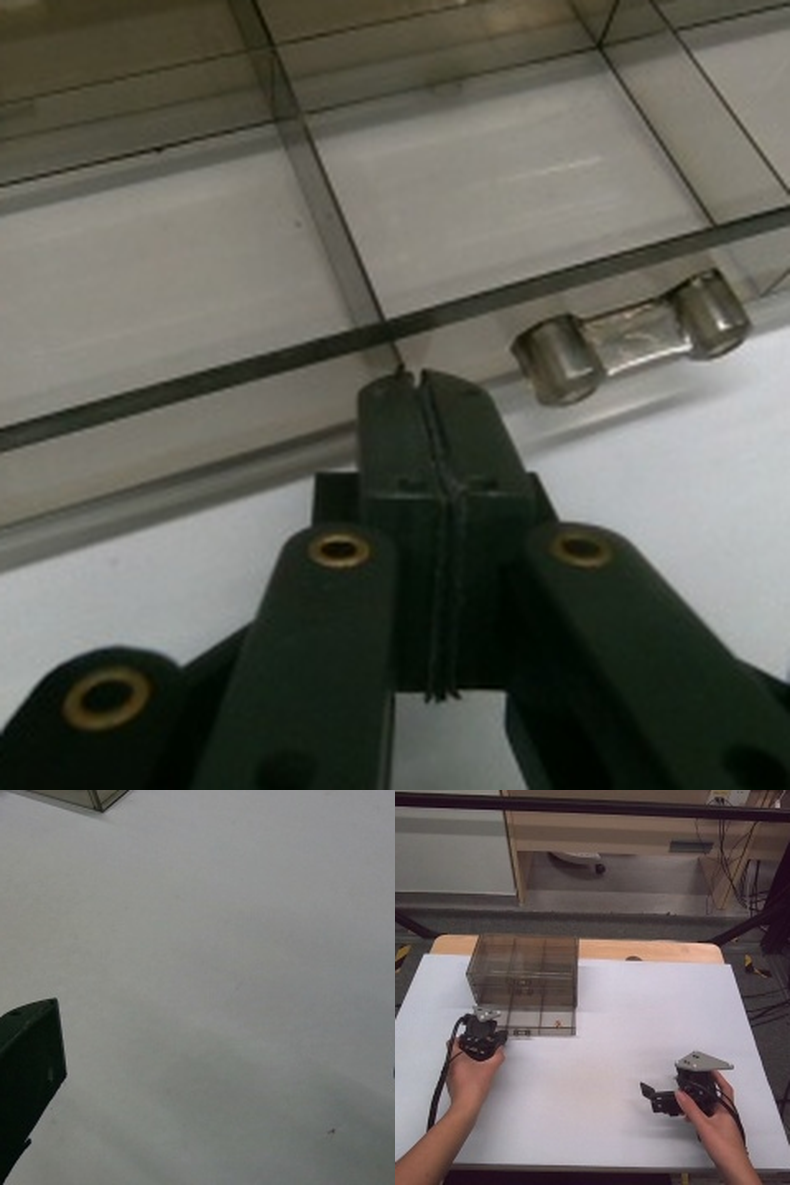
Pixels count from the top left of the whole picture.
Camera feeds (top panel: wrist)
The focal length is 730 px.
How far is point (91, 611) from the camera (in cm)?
10.6
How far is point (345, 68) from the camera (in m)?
0.15
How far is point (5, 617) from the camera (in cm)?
10.6
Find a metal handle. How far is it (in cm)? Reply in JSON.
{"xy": [634, 336], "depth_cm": 9.7}
